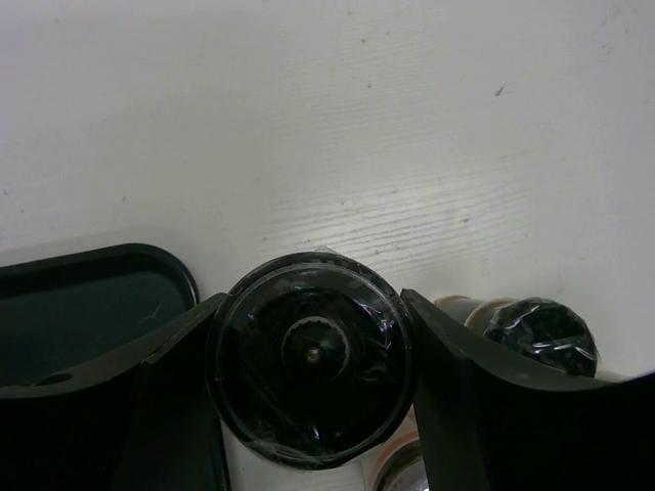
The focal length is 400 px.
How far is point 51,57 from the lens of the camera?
0.26 metres

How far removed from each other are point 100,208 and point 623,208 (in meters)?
0.34

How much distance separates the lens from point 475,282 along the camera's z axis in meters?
0.25

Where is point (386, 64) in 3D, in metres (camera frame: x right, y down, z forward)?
(0.038, -0.123, 0.267)

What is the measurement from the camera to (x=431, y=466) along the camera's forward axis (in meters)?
0.11

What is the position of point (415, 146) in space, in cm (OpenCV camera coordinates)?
(5.6, -6.7, 26.2)

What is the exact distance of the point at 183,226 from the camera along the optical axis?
0.25m

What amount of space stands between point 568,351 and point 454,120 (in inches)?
6.73

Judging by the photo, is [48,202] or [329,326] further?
[48,202]

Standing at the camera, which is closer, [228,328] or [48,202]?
[228,328]

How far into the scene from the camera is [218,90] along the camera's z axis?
10.34 inches

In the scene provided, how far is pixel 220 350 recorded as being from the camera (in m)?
0.11

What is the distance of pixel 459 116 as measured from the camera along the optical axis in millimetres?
265

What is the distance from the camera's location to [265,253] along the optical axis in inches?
9.94

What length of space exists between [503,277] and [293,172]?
0.490 feet

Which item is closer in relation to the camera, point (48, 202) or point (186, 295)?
point (186, 295)

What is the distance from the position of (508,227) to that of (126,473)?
0.25 metres
